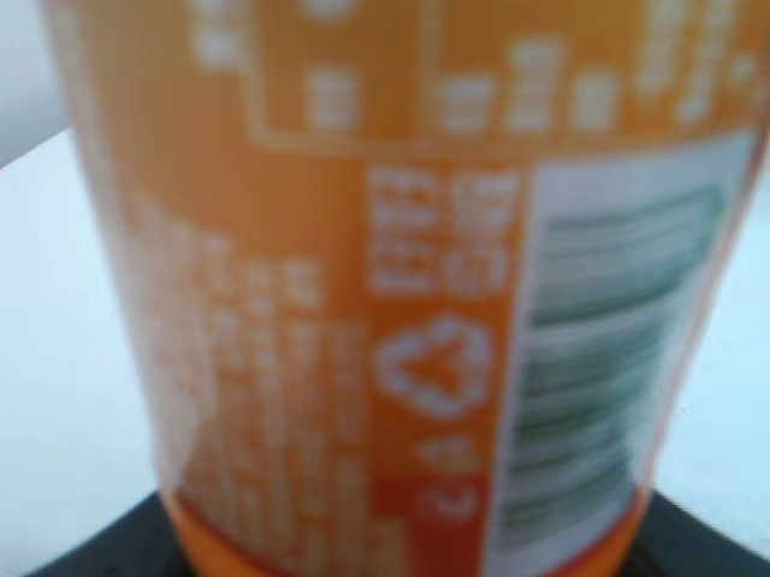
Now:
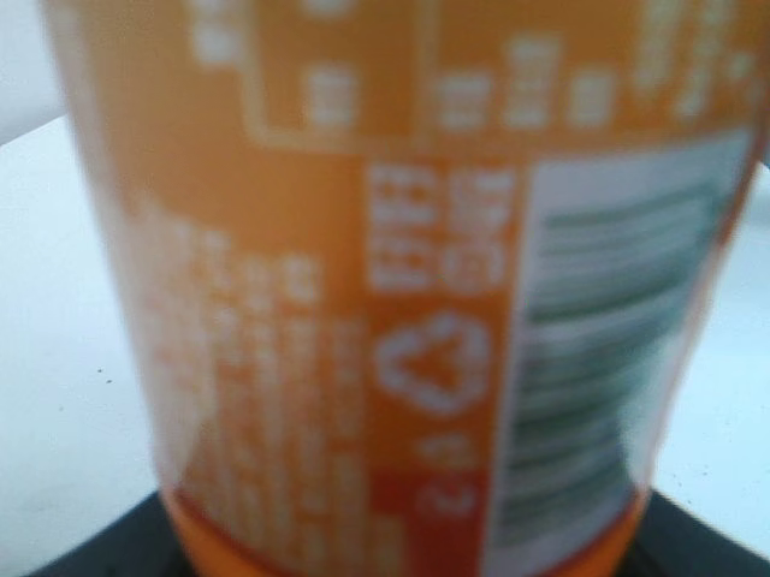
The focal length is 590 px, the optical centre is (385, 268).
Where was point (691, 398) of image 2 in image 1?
out of view
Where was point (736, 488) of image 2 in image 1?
out of view
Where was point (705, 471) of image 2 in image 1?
out of view
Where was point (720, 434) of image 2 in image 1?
out of view
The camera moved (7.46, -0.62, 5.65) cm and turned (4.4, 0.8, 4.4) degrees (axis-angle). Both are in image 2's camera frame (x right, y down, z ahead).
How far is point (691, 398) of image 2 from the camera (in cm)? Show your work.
In image 1: out of view, so can't triangulate
Depth by eye ≈ 23.0 cm
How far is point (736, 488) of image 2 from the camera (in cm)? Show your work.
In image 1: out of view, so can't triangulate
Depth by eye ≈ 19.4 cm
